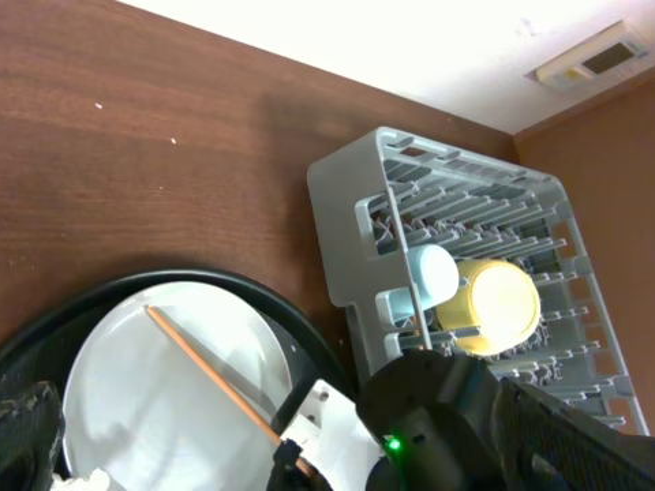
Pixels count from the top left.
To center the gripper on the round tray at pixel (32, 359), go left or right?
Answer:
Left.
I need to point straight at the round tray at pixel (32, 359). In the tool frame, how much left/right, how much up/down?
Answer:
Left: 6.6 inches / down: 5.0 inches.
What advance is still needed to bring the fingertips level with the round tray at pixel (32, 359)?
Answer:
~6.3 inches.
